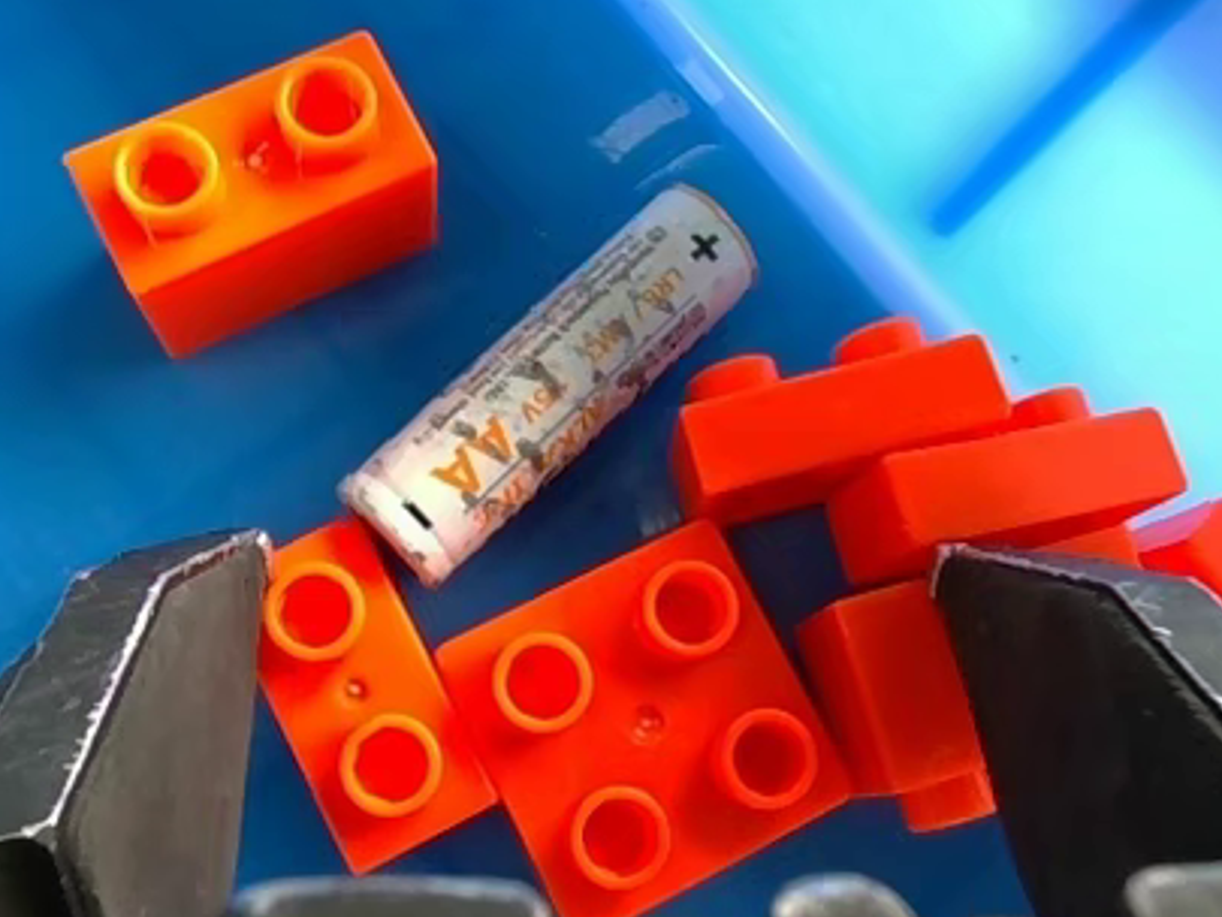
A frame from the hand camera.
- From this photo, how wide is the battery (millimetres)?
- roughly 13 mm
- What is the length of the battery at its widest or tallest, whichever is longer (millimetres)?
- 48 mm.
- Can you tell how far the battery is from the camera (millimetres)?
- About 113 mm from the camera.
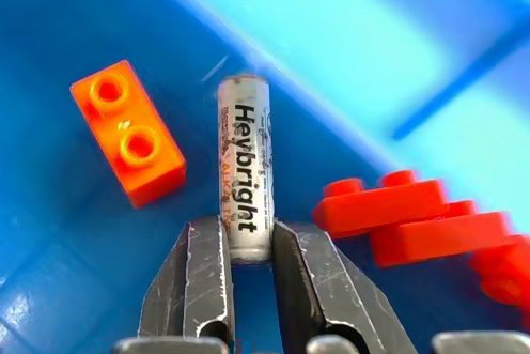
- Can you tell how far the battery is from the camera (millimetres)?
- About 102 mm from the camera.
